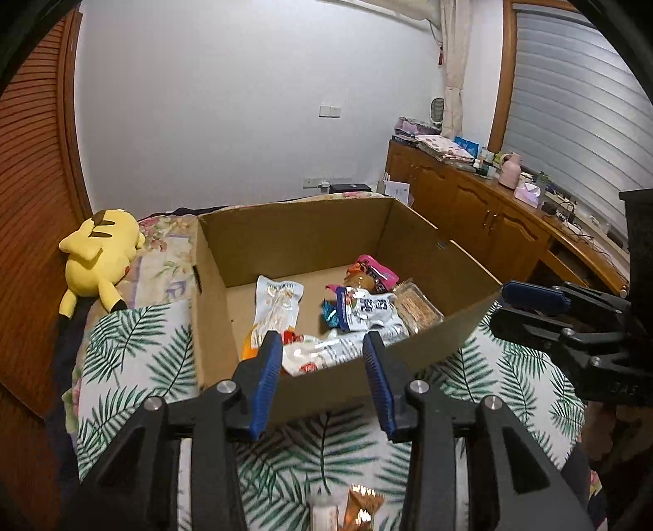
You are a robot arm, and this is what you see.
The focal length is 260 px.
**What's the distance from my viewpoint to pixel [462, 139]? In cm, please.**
162.4 cm

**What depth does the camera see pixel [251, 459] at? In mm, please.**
185 mm

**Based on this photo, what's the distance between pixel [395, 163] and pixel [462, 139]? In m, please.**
0.649 m

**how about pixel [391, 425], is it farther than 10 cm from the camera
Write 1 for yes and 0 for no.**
0

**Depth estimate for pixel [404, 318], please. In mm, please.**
327 mm

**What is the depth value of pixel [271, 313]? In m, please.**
0.322 m

